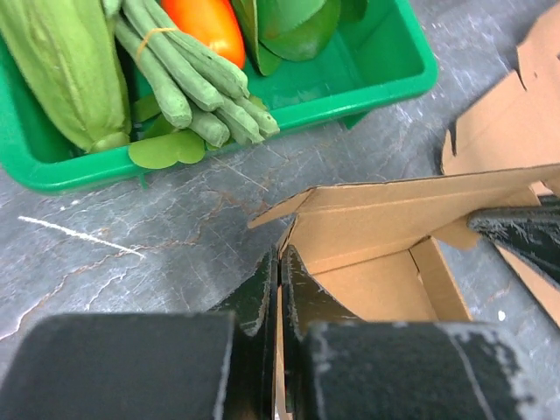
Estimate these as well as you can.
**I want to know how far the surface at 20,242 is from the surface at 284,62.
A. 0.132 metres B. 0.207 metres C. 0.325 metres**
B.

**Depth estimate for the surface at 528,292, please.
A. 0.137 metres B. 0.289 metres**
B.

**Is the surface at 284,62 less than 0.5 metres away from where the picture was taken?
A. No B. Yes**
B.

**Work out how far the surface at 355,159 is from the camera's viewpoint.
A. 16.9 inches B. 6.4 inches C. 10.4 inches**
C.

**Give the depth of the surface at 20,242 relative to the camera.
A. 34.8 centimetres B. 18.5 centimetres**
B.

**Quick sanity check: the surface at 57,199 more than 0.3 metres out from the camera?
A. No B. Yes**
A.

